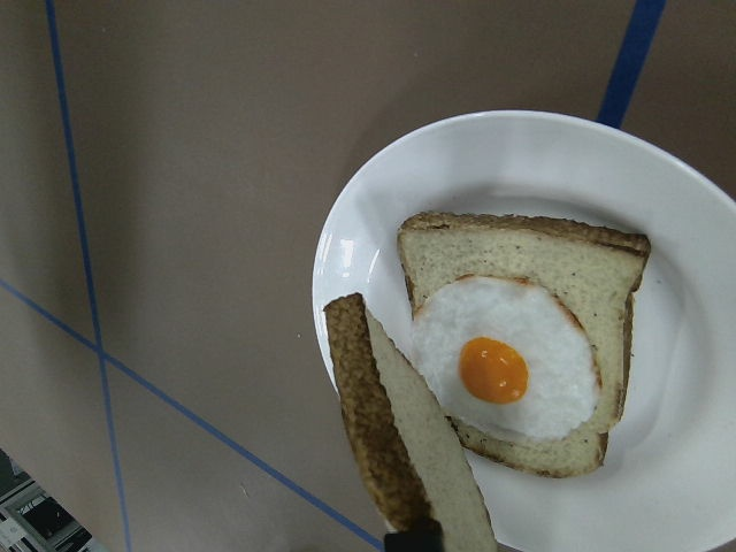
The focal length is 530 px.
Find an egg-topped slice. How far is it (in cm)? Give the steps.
Position in the image: (501, 355)
Opposite edges: (413, 358), (592, 358)
Size in the image = 592 - 413 = 179 px
True size ≈ 8.8 cm
Depth = focal length * true size / size in the image = 530 * 8.8 / 179 = 26.1 cm
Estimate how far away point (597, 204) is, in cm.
21.1
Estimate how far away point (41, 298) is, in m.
0.584
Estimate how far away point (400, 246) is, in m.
0.259
